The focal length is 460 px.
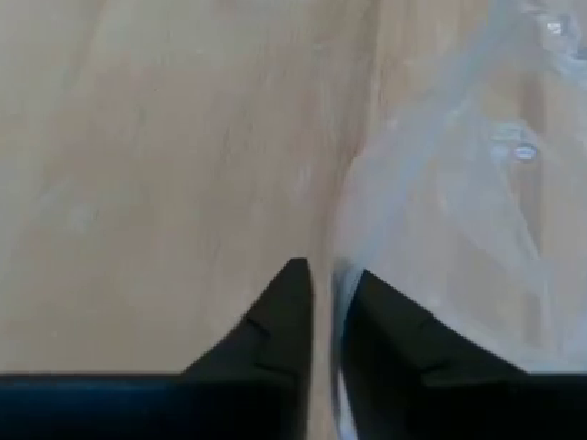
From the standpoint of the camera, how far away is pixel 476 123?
0.800 feet

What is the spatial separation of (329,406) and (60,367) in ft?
0.32

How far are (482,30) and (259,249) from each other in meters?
0.19

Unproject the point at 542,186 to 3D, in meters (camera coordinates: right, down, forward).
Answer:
(0.132, -0.018, 0.249)

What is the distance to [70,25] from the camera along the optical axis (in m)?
0.18

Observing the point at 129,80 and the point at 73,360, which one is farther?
the point at 129,80

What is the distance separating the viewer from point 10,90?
0.550 ft

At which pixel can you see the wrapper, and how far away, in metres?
(344, 255), 0.200 metres

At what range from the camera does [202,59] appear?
0.20m

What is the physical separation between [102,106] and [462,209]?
0.554 feet

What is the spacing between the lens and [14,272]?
6.06 inches

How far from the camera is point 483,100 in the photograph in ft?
0.82

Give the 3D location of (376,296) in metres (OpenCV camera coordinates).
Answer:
(0.015, 0.014, 0.085)

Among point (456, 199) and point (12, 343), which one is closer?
point (12, 343)

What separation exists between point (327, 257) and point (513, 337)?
0.323 feet

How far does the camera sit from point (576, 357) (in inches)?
8.96

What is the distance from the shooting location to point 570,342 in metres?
0.23

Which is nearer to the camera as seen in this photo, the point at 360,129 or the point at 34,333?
the point at 34,333
